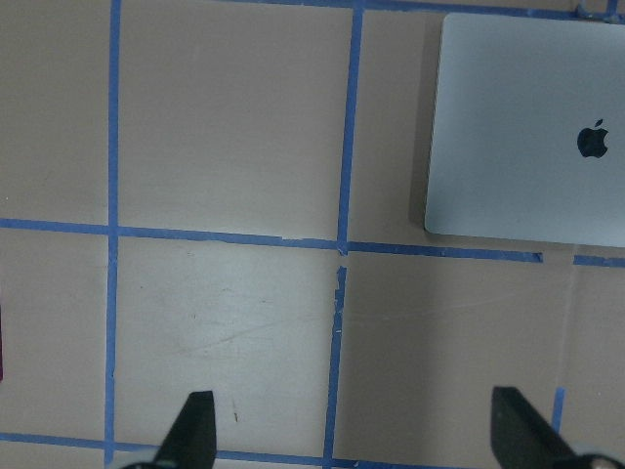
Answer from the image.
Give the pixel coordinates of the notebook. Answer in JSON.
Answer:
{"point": [527, 128]}
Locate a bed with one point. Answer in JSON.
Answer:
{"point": null}
